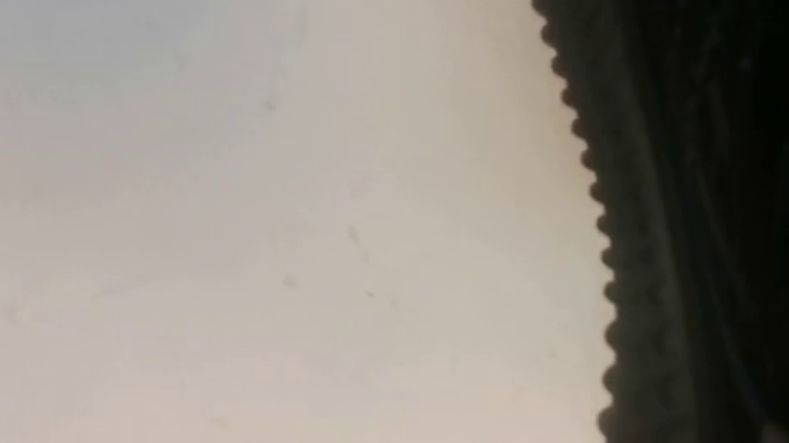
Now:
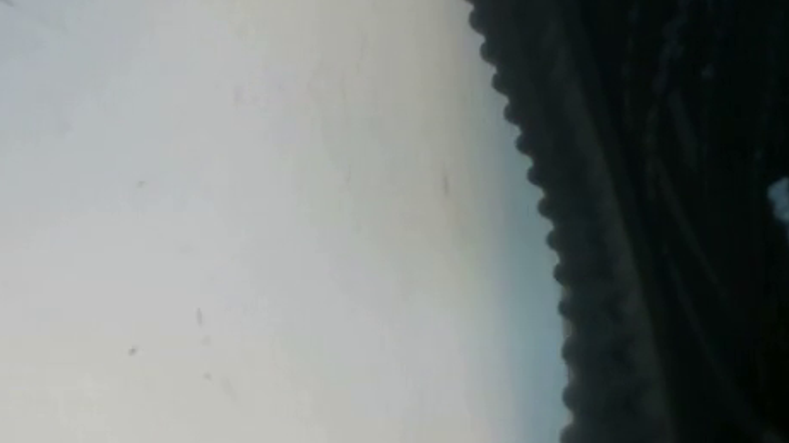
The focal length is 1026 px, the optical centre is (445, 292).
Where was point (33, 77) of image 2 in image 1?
[135, 3]
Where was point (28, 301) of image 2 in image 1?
[178, 248]
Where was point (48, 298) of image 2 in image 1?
[198, 241]
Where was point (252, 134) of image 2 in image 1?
[382, 15]
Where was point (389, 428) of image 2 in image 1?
[578, 316]
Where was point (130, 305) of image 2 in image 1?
[282, 233]
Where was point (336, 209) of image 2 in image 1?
[489, 83]
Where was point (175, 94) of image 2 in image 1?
out of view
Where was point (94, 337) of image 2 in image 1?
[251, 273]
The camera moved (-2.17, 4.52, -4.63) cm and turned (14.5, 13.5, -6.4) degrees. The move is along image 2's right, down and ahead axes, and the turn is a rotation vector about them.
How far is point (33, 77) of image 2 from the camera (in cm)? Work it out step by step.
Same point in image 1: (135, 3)
Lens distortion: small
Corrected for the turn = (135, 3) rotated by (-14.5, -13.5, 6.4) degrees = (-111, 207)
Disparity in x = -111 - 33 = -144 px
Pixels from centre = -111 - 445 = -556 px
Depth = (focal length × move right - pixels from centre × move ahead) / disparity = (1026 × (-2.17) - (-556) × (-4.63)) / (-144) = (-2226.42 - 2574.28) / (-144) = -4800.7 / (-144) = 33.3 cm
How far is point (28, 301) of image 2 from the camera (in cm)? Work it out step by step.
Same point in image 1: (178, 248)
Lens distortion: small
Corrected for the turn = (178, 248) rotated by (-14.5, -13.5, 6.4) degrees = (-119, 472)
Disparity in y = 472 - 301 = 171 px
Pixels from centre = 472 - 292 = 180 px
Depth = (focal length × move down - pixels from centre × move ahead) / disparity = (1026 × 4.52 - 180 × (-4.63)) / 171 = (4637.52 - (-833.4)) / 171 = 5470.92 / 171 = 32.0 cm
